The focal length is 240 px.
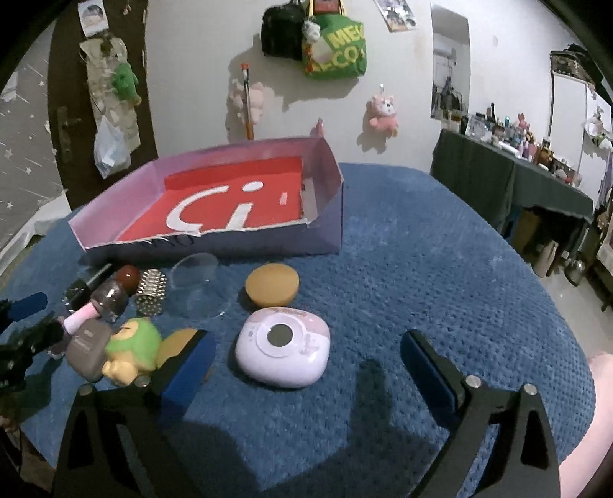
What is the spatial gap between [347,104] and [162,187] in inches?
45.79

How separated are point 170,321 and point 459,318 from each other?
8.44 inches

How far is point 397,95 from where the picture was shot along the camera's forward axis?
102.8 centimetres

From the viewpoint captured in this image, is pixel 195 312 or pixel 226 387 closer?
pixel 226 387

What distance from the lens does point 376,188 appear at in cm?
33.0

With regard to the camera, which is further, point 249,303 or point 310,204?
point 310,204

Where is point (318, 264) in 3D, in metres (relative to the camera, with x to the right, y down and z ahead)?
(0.009, -0.001, 0.198)

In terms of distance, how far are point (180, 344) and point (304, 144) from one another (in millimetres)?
329

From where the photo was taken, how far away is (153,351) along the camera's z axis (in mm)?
110

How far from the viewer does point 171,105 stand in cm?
100.7

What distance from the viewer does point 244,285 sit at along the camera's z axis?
0.181m

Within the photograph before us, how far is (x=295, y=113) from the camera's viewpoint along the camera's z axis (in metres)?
1.120

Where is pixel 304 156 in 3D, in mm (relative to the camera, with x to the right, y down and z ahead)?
(-5, -175, 347)

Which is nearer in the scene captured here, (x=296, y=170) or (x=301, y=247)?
(x=301, y=247)

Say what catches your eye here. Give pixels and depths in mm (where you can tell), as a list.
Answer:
- tan round puff (272, 286): 157 mm
- blue cloth (422, 249): 209 mm
- clear round lid (194, 270)

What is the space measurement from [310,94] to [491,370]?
4.557ft

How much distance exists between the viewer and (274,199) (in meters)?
0.299

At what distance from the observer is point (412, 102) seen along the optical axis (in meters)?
1.044
